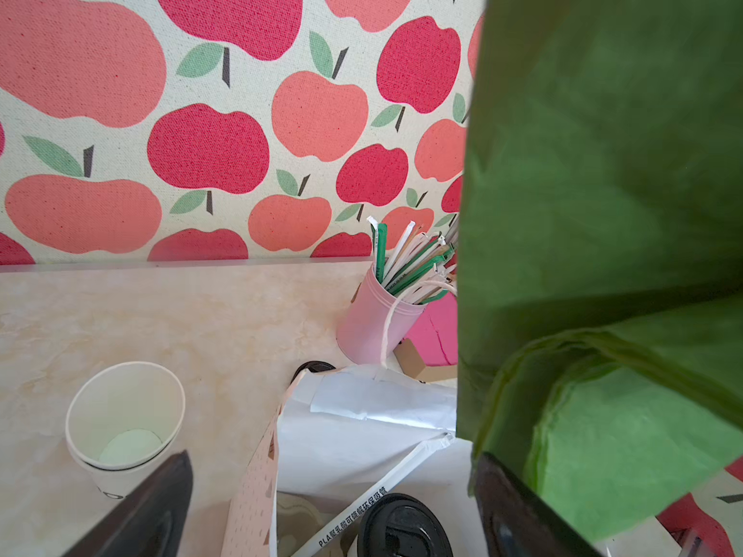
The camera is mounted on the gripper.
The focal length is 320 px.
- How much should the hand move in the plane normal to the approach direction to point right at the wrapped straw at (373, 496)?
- right 0.039 meters and down 0.216 meters
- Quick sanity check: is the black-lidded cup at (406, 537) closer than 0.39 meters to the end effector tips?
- yep
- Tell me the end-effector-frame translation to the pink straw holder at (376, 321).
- right 0.068 meters, down 0.184 meters and forward 0.355 meters
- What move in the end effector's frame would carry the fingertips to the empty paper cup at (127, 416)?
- left 0.218 meters, down 0.186 meters and forward 0.186 meters
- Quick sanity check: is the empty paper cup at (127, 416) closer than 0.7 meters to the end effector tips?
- yep
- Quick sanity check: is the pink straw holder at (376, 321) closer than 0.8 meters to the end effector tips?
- yep
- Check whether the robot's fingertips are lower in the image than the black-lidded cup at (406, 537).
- nope
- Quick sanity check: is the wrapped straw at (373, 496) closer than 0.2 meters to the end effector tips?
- nope
